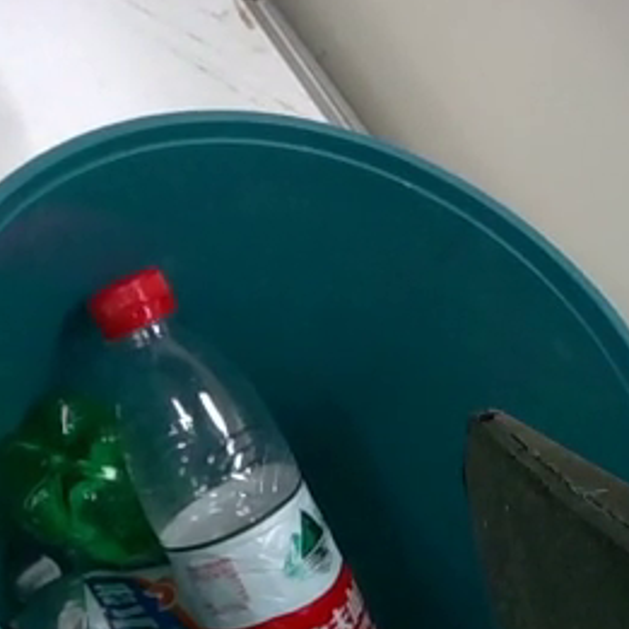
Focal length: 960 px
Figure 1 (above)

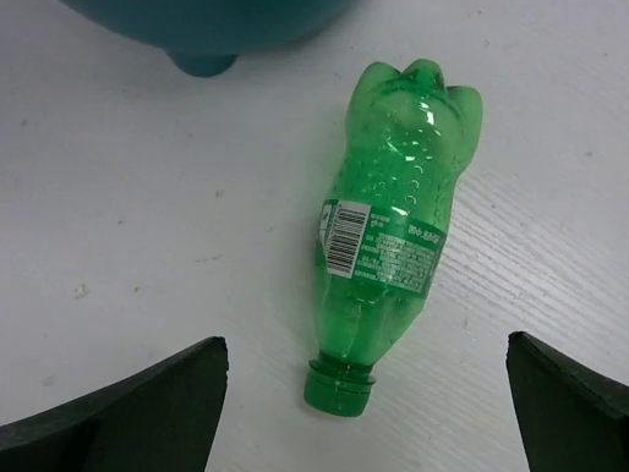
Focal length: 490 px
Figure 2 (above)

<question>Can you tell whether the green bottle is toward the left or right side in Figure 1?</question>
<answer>left</answer>
